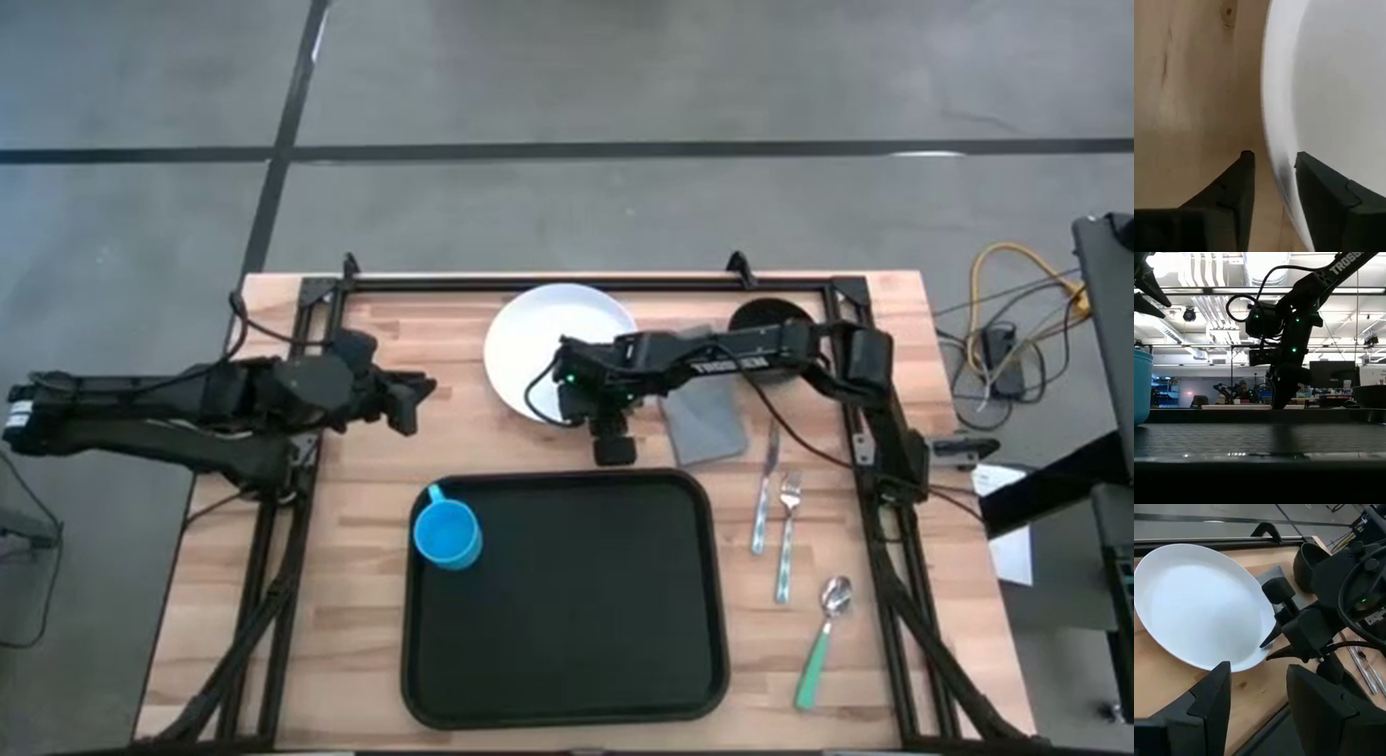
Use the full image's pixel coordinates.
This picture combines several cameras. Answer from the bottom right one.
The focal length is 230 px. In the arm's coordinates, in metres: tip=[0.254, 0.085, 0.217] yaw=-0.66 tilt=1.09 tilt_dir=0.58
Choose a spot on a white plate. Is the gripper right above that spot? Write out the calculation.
White plate: at (1202, 602)
Going straight down, the gripper lands at: (1146, 748)
Gap right in the picture ~ 0.038 m
Gap up in the picture ~ 0.243 m
Picture right, in the arm's axes = (cos(yaw), sin(yaw)) = (cos(-0.66), sin(-0.66)) = (0.790, -0.613)
Picture up, in the arm's axes = (-sin(yaw), cos(yaw)) = (0.613, 0.790)
Move = gap right * picture right + gap up * picture up = 0.038 * (0.790, -0.613) + 0.243 * (0.613, 0.790) = (0.179, 0.169) m
Goal = tip + move = (0.254, 0.085) + (0.179, 0.169) = (0.433, 0.254) m
Distance to move = sqrt(0.179**2 + 0.169**2) = 0.246 m
Lined up (within 0.02 m)? 0.246 >= 0.02, so no
